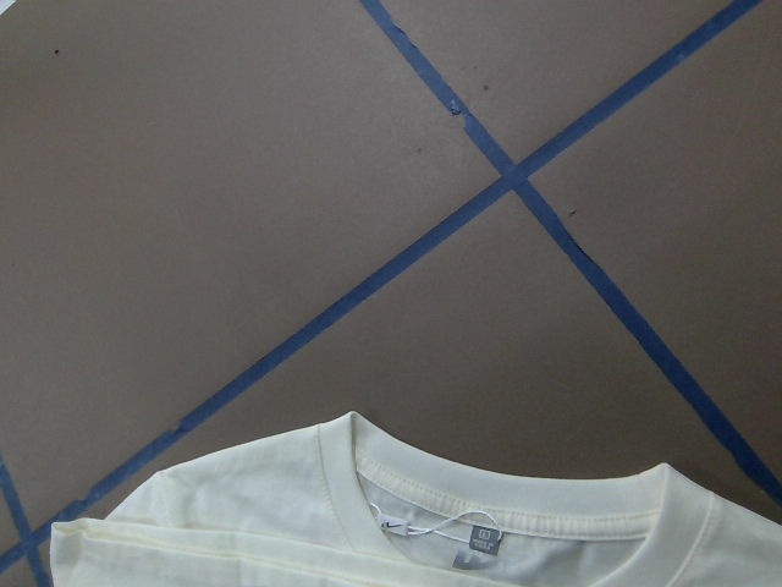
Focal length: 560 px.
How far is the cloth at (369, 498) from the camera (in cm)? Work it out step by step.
Physical size ≈ 33.8 cm
Opposite edges: (126, 498), (726, 498)
Size in the image = 726 - 126 = 600 px
Distance from the camera = focal length * physical size / size in the image = 560 * 33.8 / 600 = 31.5 cm
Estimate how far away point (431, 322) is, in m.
0.326
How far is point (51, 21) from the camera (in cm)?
46.4
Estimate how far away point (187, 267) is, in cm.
37.9
